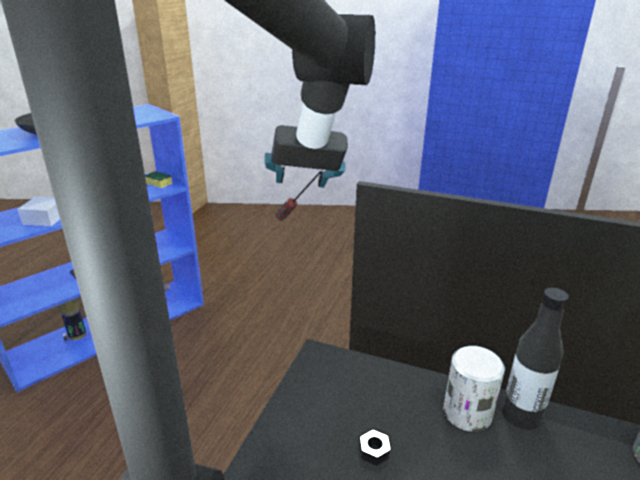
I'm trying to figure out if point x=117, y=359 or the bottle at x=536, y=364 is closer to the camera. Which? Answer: Point x=117, y=359
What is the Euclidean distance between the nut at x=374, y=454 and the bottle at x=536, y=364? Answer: Approximately 0.260m
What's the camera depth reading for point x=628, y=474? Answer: Approximately 0.692m
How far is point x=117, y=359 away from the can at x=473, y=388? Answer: Approximately 0.531m
